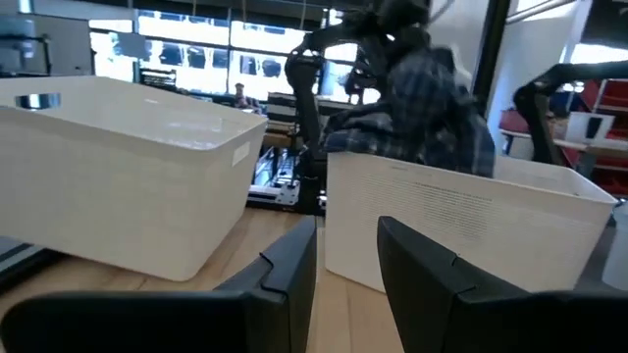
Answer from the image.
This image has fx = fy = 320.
Input: Are my finger tips less than 500mm off from the blue plaid shirt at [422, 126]? (Y/N)
Output: Y
